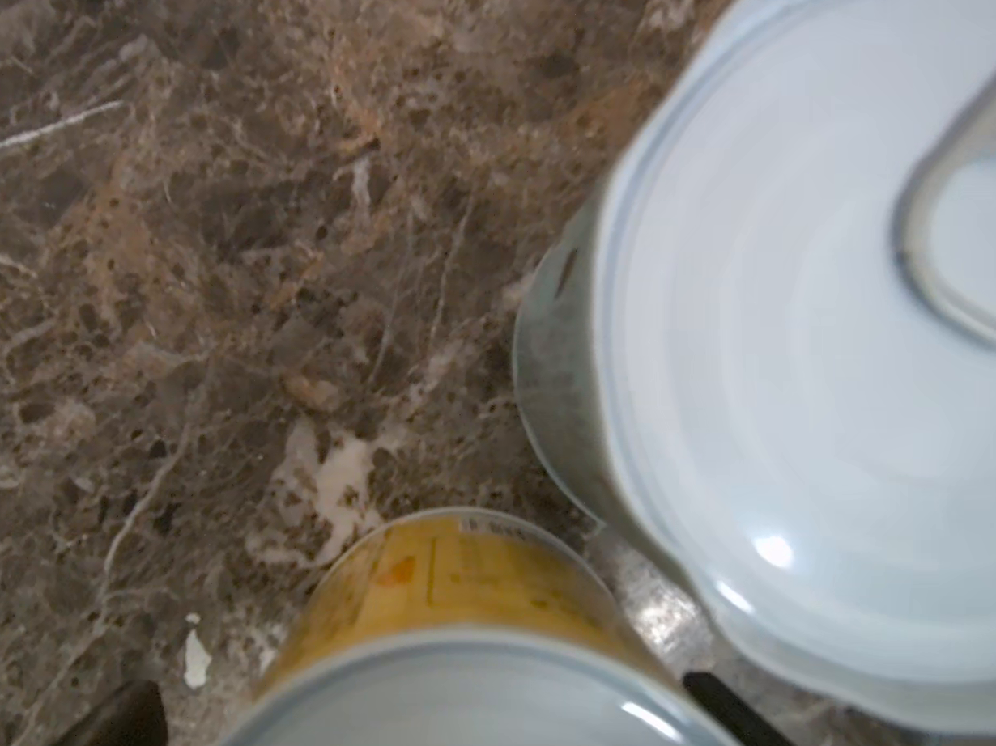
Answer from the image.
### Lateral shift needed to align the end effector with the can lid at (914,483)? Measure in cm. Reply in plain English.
5.1 centimetres to the right or so.

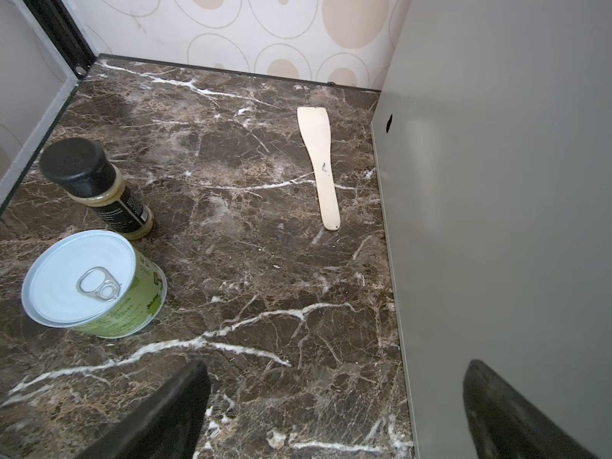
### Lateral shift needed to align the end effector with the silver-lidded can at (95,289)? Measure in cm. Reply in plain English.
19.0 centimetres to the left or so.

